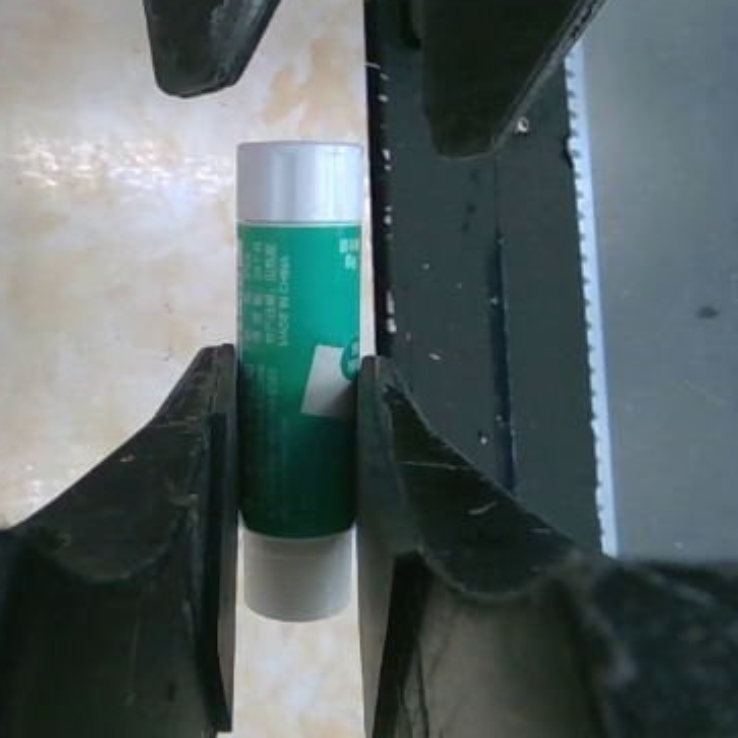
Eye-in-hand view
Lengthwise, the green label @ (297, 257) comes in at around 1.8 in.
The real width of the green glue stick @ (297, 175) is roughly 0.7 in.
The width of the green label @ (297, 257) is 0.7 in.
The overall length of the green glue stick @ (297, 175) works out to 2.9 in.
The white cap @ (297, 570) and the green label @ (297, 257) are 1.9 in apart.
